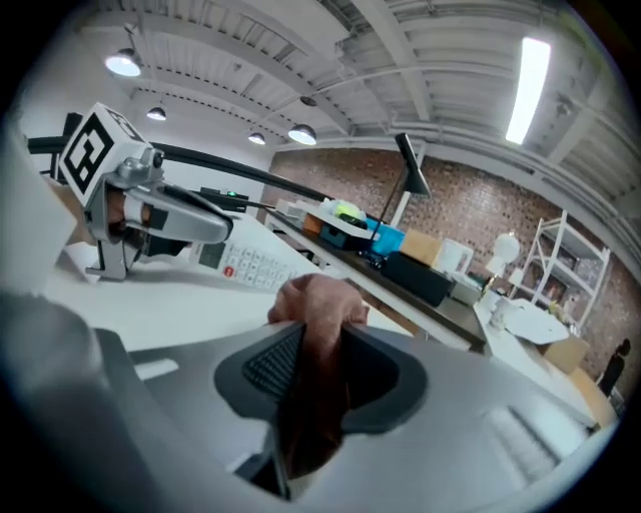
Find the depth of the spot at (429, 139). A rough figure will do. 1.91 m from the camera.
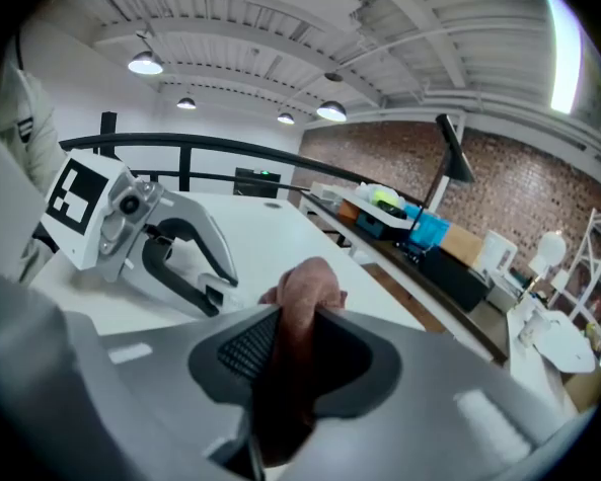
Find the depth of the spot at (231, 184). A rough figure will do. 4.69 m from the camera.
